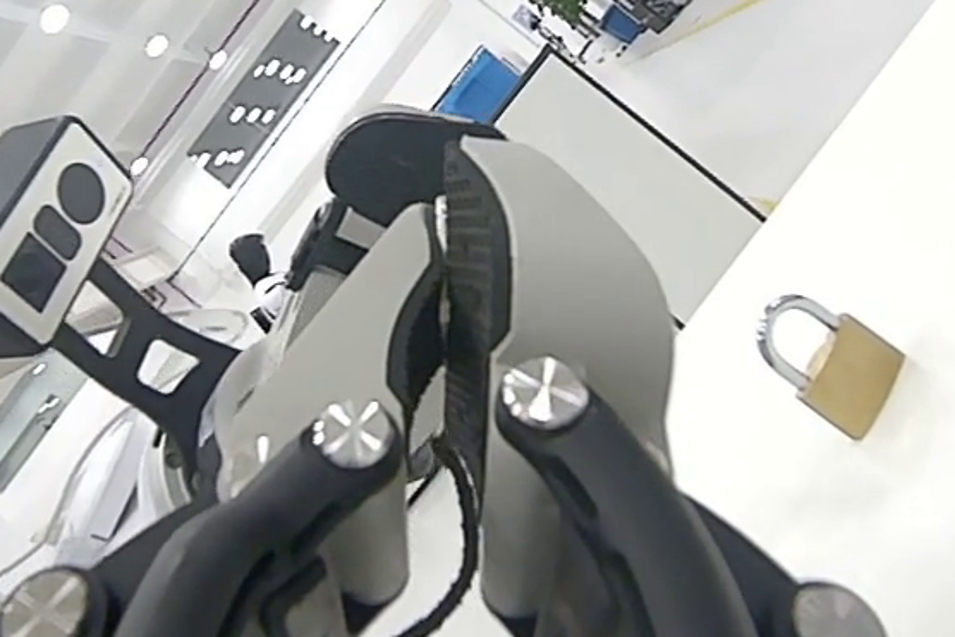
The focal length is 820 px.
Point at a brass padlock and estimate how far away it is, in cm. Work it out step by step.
Location: (852, 370)
Opposite edges: (799, 393), (855, 319)
Size in the image = √((855 - 799)² + (393 - 319)²) = 93 px
Physical size ≈ 4.2 cm
Distance = focal length × physical size / size in the image = 820 × 4.2 / 93 = 37.0 cm
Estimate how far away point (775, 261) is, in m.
0.543
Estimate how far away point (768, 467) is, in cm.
39.6
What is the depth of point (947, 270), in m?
0.369
